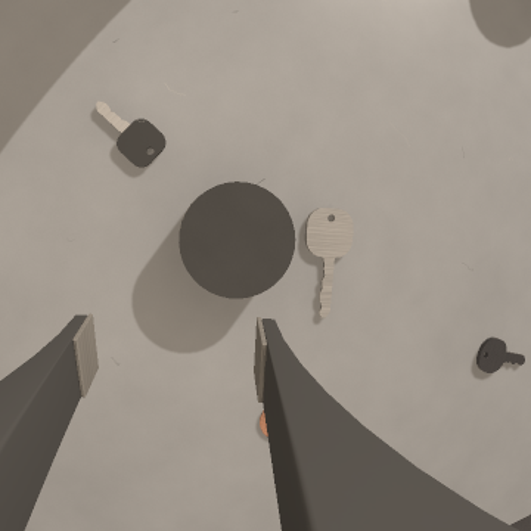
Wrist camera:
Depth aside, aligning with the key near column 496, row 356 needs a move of 19.1 cm right and 8.1 cm down.
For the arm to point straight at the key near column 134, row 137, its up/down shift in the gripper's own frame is 4.7 cm up.
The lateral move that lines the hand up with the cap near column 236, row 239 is 1.9 cm right.
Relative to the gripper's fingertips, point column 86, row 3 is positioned 6.0 cm left, 12.4 cm up and 14.1 cm forward.
